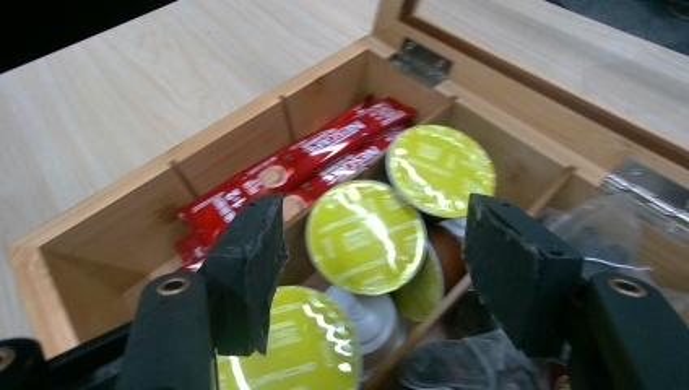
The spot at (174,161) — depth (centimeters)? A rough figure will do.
About 18 centimeters from the camera.

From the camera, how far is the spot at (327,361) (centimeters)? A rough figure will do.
I'd estimate 12 centimeters.

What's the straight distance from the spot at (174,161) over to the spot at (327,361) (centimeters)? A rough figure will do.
Roughly 13 centimeters in a straight line.

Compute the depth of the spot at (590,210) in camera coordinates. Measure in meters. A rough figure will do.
Its depth is about 0.15 meters.

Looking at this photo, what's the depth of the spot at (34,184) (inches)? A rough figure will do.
It's 11 inches away.

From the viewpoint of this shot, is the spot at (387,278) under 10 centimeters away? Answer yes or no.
no

